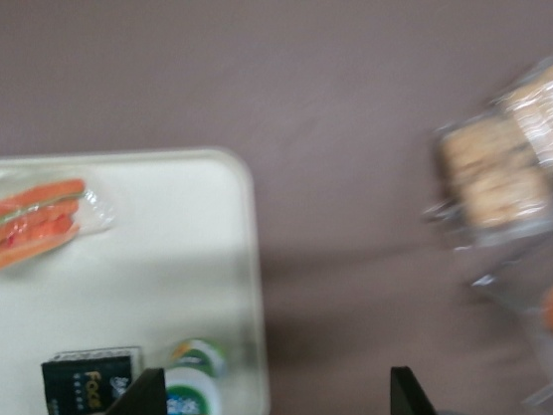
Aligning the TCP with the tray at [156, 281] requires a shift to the left.
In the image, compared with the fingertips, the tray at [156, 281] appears higher.
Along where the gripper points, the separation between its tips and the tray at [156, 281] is 7.3 inches.
